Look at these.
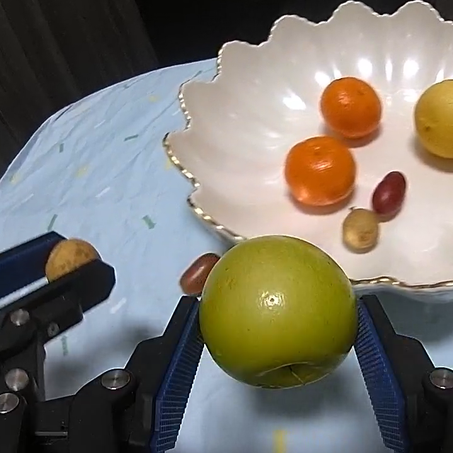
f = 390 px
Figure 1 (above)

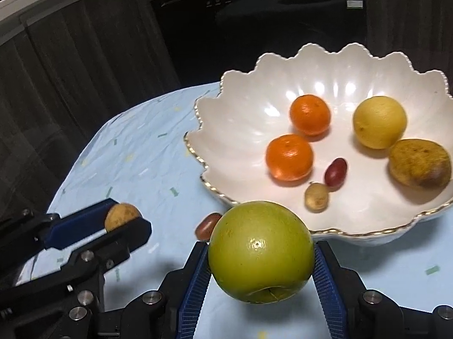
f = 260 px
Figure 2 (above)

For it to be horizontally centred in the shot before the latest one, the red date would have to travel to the left.
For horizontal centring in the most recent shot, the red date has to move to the left.
